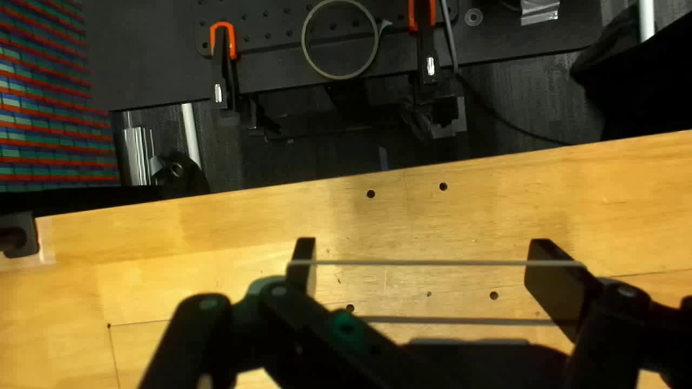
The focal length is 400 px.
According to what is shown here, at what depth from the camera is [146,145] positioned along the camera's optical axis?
1.22 m

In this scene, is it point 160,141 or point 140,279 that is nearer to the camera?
point 140,279

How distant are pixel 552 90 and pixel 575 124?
0.12 m

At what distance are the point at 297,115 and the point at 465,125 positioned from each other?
0.50m

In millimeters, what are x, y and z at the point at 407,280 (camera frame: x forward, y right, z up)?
(442, 66, -93)

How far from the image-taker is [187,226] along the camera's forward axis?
0.47m

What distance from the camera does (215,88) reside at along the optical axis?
0.46 metres

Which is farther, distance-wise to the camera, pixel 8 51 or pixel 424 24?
pixel 8 51

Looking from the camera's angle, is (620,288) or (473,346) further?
(620,288)

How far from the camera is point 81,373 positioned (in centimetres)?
49.2

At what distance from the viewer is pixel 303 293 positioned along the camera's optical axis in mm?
114

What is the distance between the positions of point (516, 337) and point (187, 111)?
117.0 cm

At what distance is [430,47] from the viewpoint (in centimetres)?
44.5

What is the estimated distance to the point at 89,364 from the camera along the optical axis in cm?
49.1

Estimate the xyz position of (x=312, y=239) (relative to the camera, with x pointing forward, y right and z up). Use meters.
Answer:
(0.155, -0.014, -0.017)

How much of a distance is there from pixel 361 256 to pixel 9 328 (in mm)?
470

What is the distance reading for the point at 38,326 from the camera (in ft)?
1.67
